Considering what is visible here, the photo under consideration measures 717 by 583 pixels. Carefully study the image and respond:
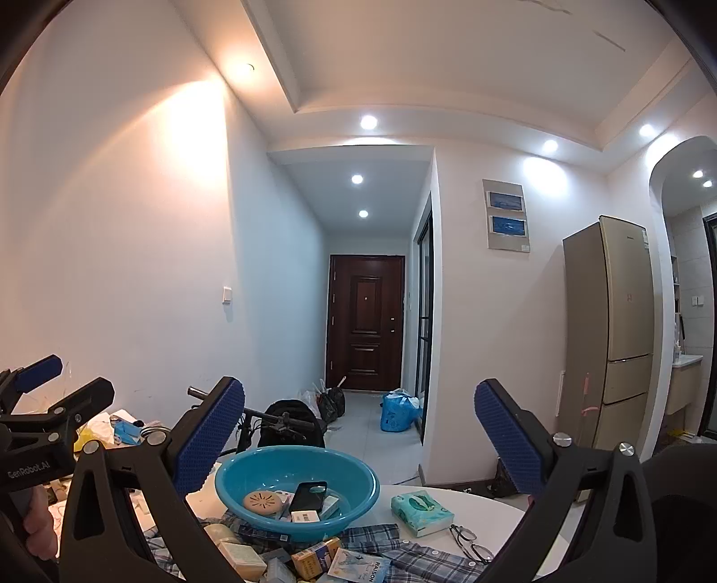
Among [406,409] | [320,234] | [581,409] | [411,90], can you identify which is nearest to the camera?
[581,409]

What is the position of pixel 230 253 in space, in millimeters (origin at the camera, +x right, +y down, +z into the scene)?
(-745, -275, 1489)

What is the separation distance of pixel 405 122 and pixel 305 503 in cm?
198.6

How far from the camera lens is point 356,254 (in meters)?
4.30

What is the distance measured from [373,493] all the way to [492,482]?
5.099ft

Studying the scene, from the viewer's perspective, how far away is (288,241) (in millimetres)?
2464

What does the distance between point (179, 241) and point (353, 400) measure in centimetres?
321.7

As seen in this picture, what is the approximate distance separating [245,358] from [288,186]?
157.6cm

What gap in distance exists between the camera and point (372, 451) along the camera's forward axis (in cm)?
215.4

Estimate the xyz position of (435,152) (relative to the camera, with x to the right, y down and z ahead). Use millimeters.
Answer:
(542, -1021, 1668)

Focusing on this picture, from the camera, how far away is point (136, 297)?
2.587ft

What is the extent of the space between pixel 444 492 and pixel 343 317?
377.1 centimetres

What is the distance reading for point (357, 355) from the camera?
4.22m

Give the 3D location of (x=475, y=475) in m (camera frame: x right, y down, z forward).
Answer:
(0.801, 1.188, 1.465)

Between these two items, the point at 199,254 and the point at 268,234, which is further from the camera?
the point at 268,234

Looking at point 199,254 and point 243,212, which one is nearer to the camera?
point 199,254

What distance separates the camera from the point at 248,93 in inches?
47.49

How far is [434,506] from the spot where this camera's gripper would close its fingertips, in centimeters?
52.2

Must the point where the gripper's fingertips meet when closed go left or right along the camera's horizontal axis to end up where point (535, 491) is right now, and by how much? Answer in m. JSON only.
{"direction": "right", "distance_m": 0.053}

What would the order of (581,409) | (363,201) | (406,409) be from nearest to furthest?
1. (581,409)
2. (406,409)
3. (363,201)

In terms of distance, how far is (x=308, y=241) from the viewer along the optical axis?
3.12 meters

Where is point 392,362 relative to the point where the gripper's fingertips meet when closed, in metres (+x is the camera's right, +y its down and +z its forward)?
(0.539, 0.921, 4.031)

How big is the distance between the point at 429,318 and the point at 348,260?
207.4 cm

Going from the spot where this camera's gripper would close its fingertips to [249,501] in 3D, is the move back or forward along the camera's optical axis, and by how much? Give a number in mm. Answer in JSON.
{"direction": "forward", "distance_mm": 281}

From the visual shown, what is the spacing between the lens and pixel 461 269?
1593 millimetres

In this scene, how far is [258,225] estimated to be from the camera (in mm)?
1837

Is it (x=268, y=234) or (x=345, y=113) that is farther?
(x=268, y=234)
